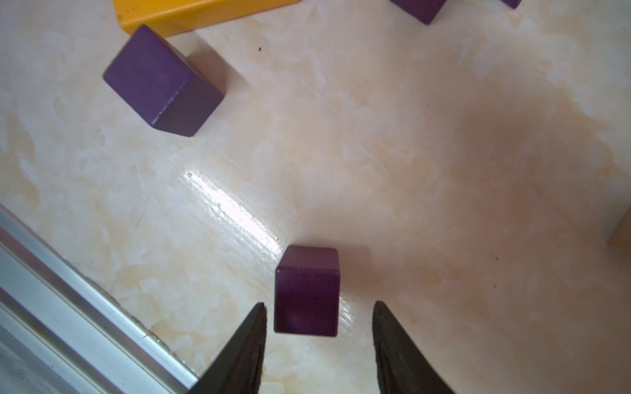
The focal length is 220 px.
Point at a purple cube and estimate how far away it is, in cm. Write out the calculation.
Location: (307, 270)
Edges: (275, 289), (339, 292)
Size in pixels = √((339 − 275)² + (292 − 289)²) = 64 px
Real size ≈ 2.9 cm
Depth = focal length × real size ÷ size in pixels = 220 × 2.9 ÷ 64 = 10.0 cm
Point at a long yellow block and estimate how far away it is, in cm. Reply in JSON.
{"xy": [172, 17], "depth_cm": 10.9}
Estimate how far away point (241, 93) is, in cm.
12.3
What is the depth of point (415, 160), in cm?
12.3
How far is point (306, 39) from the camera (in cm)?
12.0
